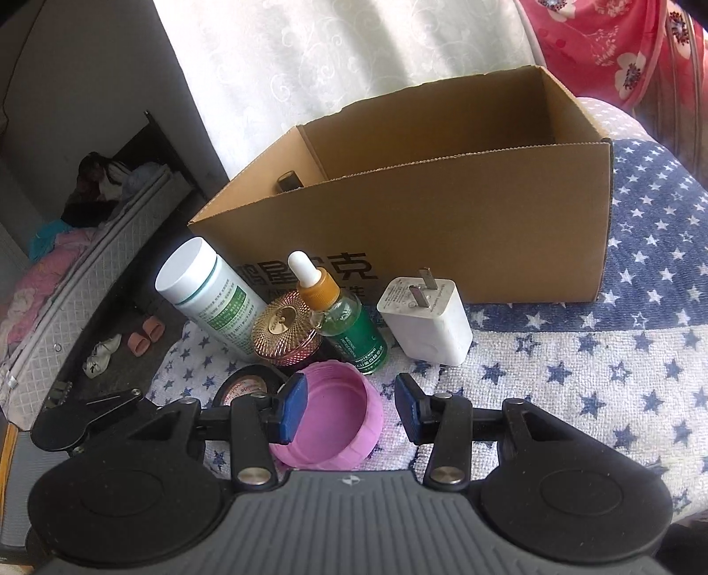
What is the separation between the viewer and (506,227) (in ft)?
0.51

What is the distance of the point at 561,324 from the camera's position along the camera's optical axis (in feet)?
0.57

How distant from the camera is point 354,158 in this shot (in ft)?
1.24

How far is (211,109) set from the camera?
391 mm

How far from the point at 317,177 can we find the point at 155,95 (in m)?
2.02

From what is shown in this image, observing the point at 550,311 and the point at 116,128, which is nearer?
the point at 550,311

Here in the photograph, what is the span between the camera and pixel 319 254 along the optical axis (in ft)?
0.73

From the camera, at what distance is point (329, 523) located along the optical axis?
0.05m

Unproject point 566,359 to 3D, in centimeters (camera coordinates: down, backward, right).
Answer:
(3.2, -15.2, 11.8)

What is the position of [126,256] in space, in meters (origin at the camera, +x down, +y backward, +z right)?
(-0.255, -1.547, -1.273)

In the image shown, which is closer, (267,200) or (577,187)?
(577,187)

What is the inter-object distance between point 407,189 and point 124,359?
68.25 inches

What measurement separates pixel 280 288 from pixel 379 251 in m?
0.11

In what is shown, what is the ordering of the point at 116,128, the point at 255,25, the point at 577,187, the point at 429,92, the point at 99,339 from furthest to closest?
the point at 116,128, the point at 99,339, the point at 255,25, the point at 429,92, the point at 577,187

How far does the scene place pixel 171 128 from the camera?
1.72 m

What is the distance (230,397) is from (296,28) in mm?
655

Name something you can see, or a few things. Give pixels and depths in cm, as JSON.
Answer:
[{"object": "floor", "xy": [133, 310], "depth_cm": 161.1}, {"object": "open cardboard box", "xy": [443, 230], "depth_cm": 17.2}]

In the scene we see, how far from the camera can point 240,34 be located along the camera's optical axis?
0.42m
